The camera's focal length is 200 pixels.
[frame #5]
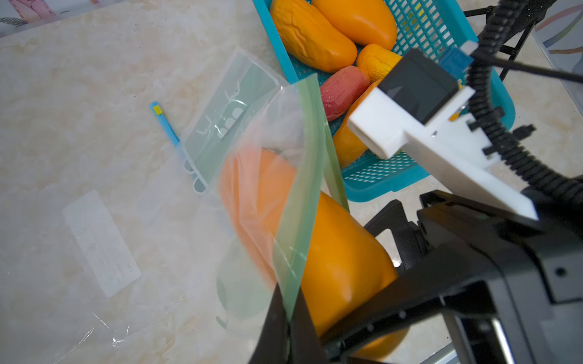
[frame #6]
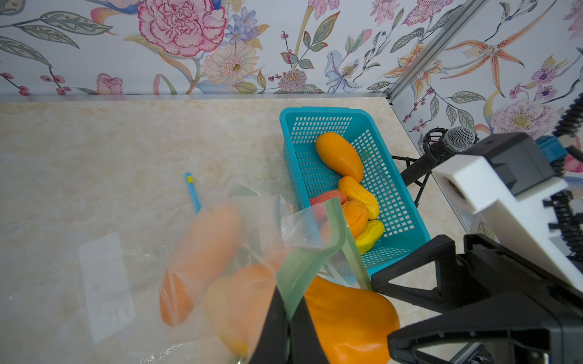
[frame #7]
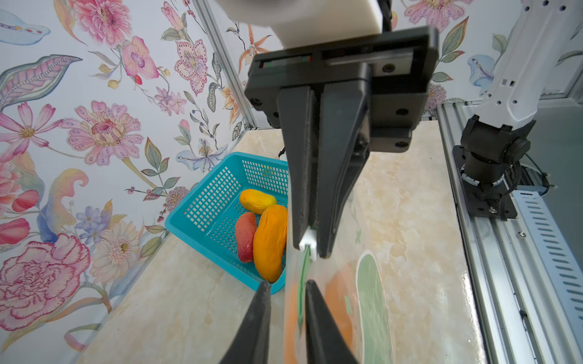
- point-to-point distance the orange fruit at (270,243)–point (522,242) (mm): 442
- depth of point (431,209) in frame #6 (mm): 612
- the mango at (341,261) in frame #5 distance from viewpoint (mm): 93
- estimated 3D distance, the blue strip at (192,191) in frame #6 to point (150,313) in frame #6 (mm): 196
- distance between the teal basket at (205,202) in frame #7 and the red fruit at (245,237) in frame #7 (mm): 172
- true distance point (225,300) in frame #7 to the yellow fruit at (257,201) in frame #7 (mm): 210
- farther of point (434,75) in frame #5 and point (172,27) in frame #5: point (172,27) in frame #5
